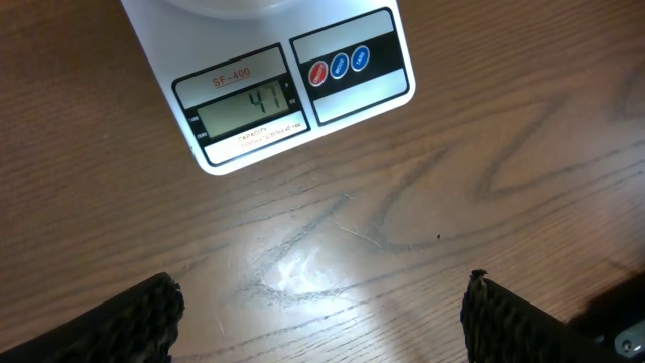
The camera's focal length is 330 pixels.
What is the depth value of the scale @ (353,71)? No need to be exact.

Approximately 0.21 meters

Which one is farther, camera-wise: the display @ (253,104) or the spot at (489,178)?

The spot at (489,178)

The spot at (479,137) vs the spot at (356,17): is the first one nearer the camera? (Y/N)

N

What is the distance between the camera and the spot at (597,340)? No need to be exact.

Approximately 0.29 meters

